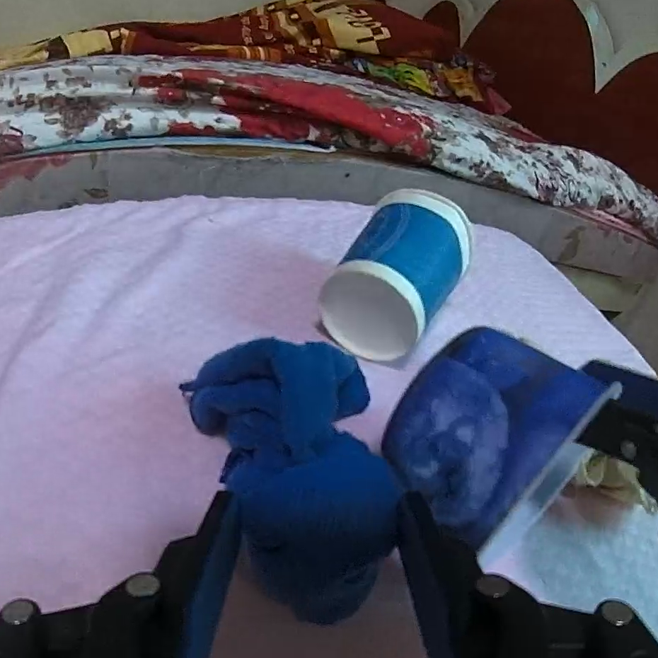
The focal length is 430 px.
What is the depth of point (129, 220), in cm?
27.5
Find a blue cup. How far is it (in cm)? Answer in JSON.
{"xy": [412, 255], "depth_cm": 19.6}
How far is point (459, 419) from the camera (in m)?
0.118
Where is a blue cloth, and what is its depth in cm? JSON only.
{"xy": [318, 500], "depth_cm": 11.0}
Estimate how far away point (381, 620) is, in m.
0.130
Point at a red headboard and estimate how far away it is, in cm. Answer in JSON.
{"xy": [557, 76], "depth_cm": 87.6}
